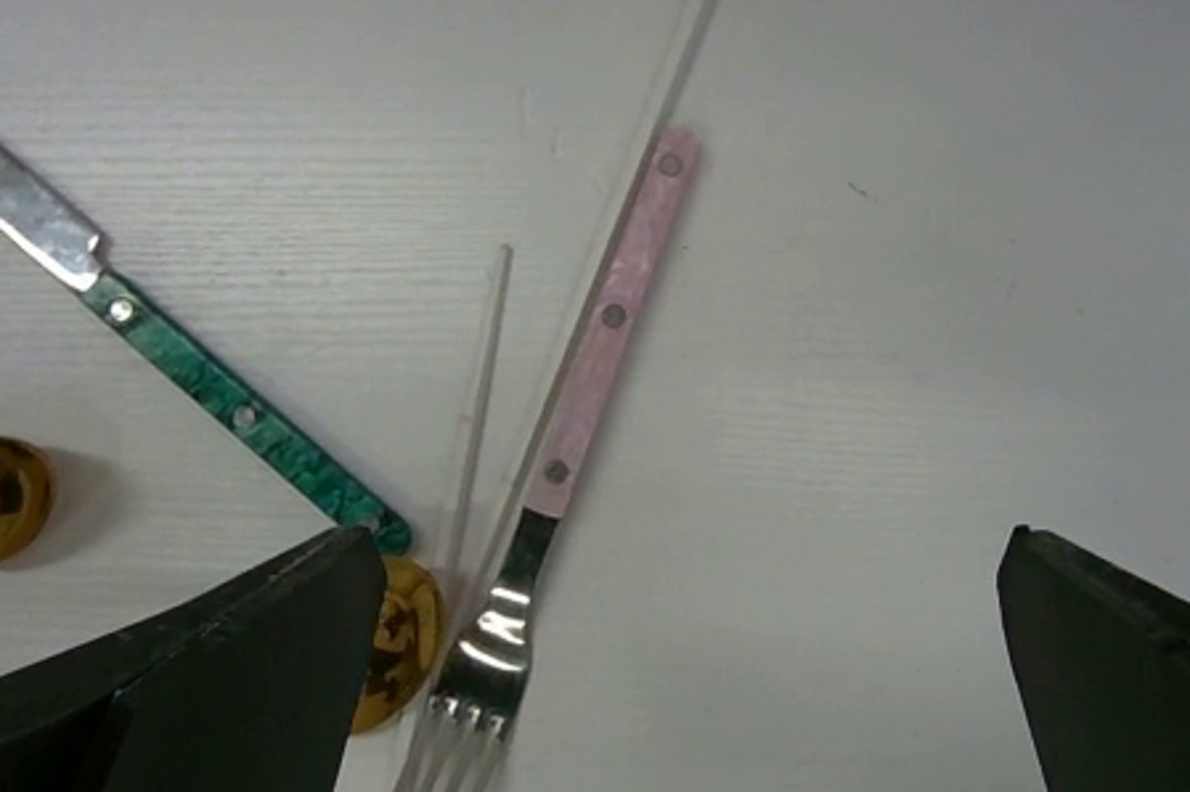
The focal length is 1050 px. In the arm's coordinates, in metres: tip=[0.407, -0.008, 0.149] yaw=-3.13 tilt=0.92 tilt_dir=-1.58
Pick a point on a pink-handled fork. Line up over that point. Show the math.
Pink-handled fork: pixel (571, 438)
Spot straight below the gripper: (672, 515)
Offset right in the image: about -0.029 m
Offset up in the image: about 0.021 m
Image right, in the arm's axes = (cos(yaw), sin(yaw)) = (cos(-3.13), sin(-3.13)) = (-1.000, -0.012)
Image up, in the arm's axes = (-sin(yaw), cos(yaw)) = (0.012, -1.000)
Move = offset right * image right + offset up * image up = -0.029 * (-1.000, -0.012) + 0.021 * (0.012, -1.000) = (0.029, -0.021) m
New position = tip + move = (0.407, -0.008) + (0.029, -0.021) = (0.436, -0.029) m
Length of the move = sqrt(0.029^2 + (-0.021)^2) = 0.036 m
Lined up before moving (within 0.02 m)? 0.036 >= 0.02, so no
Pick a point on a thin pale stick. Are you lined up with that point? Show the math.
Thin pale stick: pixel (682, 43)
Spot straight below the gripper: (672, 515)
Offset right in the image: about 0.003 m
Offset up in the image: about 0.136 m
Image right, in the arm's axes = (cos(yaw), sin(yaw)) = (cos(-3.13), sin(-3.13)) = (-1.000, -0.012)
Image up, in the arm's axes = (-sin(yaw), cos(yaw)) = (0.012, -1.000)
Move = offset right * image right + offset up * image up = 0.003 * (-1.000, -0.012) + 0.136 * (0.012, -1.000) = (-0.001, -0.136) m
New position = tip + move = (0.407, -0.008) + (-0.001, -0.136) = (0.406, -0.144) m
Length of the move = sqrt((-0.001)^2 + (-0.136)^2) = 0.136 m
Lined up (within 0.02 m)? 0.136 >= 0.02, so no
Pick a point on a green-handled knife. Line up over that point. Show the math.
Green-handled knife: pixel (162, 345)
Spot straight below the gripper: (672, 515)
Offset right in the image: about -0.142 m
Offset up in the image: about 0.047 m
Image right, in the arm's axes = (cos(yaw), sin(yaw)) = (cos(-3.13), sin(-3.13)) = (-1.000, -0.012)
Image up, in the arm's axes = (-sin(yaw), cos(yaw)) = (0.012, -1.000)
Move = offset right * image right + offset up * image up = -0.142 * (-1.000, -0.012) + 0.047 * (0.012, -1.000) = (0.143, -0.045) m
New position = tip + move = (0.407, -0.008) + (0.143, -0.045) = (0.550, -0.053) m
Length of the move = sqrt(0.143^2 + (-0.045)^2) = 0.150 m
Lined up before moving (within 0.02 m)? 0.150 >= 0.02, so no
